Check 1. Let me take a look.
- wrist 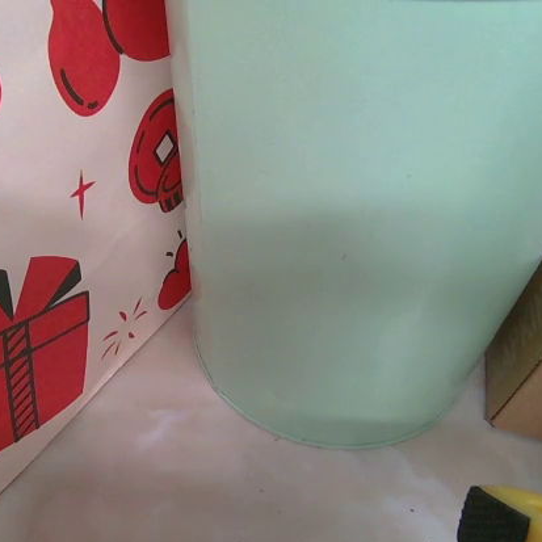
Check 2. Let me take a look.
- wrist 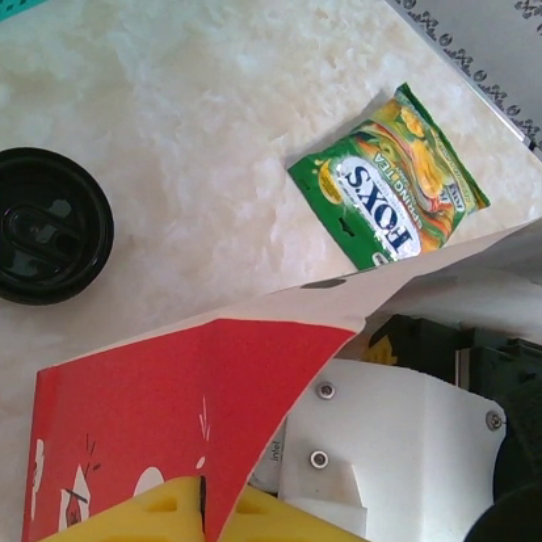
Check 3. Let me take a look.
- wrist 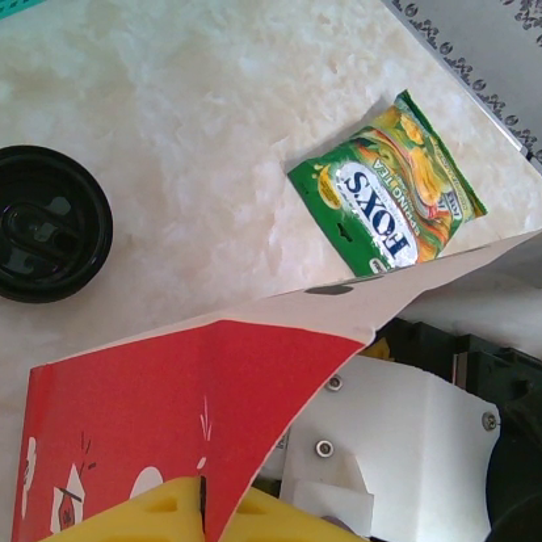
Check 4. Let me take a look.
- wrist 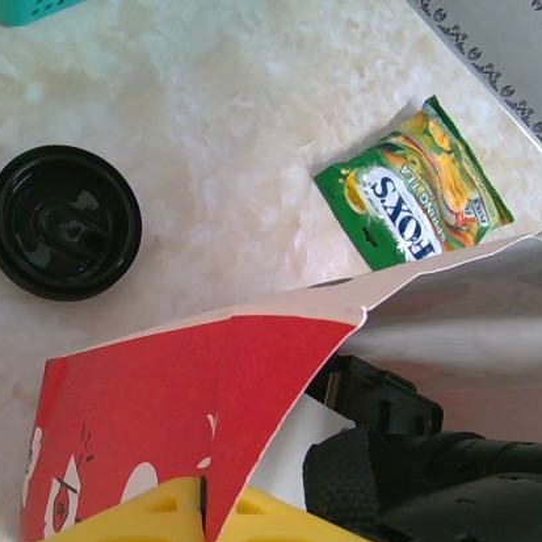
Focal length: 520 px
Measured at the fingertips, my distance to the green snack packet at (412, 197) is 15.3 inches.
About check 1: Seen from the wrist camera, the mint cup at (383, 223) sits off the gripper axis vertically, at 1.8 inches up.
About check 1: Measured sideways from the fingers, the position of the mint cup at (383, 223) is 1.3 inches to the right.
